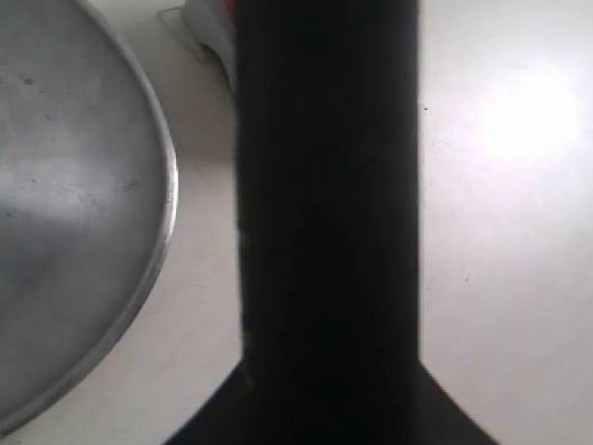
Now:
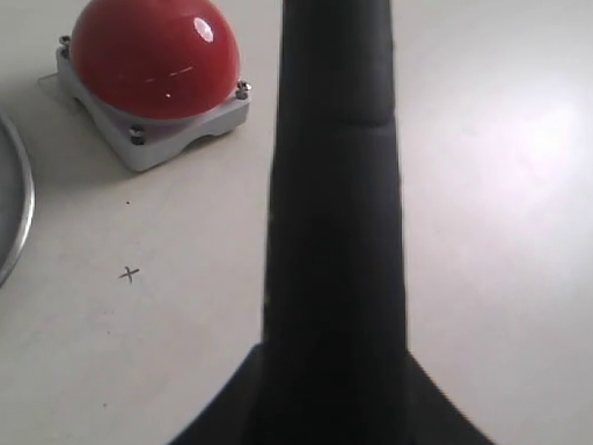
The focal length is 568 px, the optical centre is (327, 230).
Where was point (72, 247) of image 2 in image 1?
[209, 240]
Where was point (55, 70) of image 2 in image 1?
[179, 3]
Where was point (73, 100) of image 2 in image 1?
[199, 46]
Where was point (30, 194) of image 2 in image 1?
[173, 171]
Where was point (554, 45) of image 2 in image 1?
out of view
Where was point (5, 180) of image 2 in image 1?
[136, 147]
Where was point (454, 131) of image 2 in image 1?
[578, 133]
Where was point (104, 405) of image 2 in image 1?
out of view
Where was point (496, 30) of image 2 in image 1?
out of view
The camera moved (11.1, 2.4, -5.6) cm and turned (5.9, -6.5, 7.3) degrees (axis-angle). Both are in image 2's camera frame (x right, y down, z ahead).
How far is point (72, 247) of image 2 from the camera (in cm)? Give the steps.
In image 1: (209, 240)
Lens distortion: small
With the camera's turn undone = (209, 240) rotated by (-5.9, 6.5, -7.3) degrees = (280, 309)
Shift in x = 280 − 72 = 208 px
Pixels from centre = 280 − 327 = -47 px
Depth = (focal length × move right − pixels from centre × move ahead) / shift = (568 × 11.1 − (-47) × (-5.6)) / 208 = (6304.8 − 263.2) / 208 = 6041.6 / 208 = 29.0 cm
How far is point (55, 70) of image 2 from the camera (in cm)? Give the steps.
In image 1: (179, 3)
Lens distortion: small
With the camera's turn undone = (179, 3) rotated by (-5.9, 6.5, -7.3) degrees = (227, 88)
Shift in x = 227 − 55 = 172 px
Pixels from centre = 227 − 327 = -100 px
Depth = (focal length × move right − pixels from centre × move ahead) / shift = (568 × 11.1 − (-100) × (-5.6)) / 172 = (6304.8 − 560) / 172 = 5744.8 / 172 = 33.4 cm
